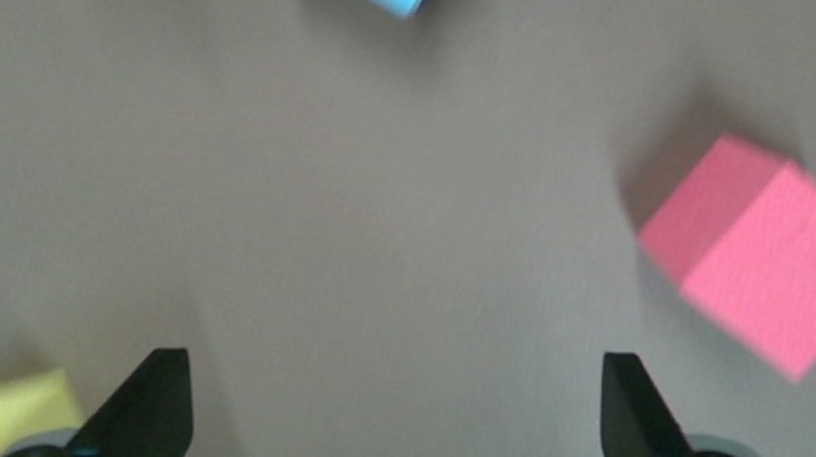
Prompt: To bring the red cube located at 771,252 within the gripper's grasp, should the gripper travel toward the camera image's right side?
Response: Yes

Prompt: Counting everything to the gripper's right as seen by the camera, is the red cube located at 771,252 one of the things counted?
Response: Yes

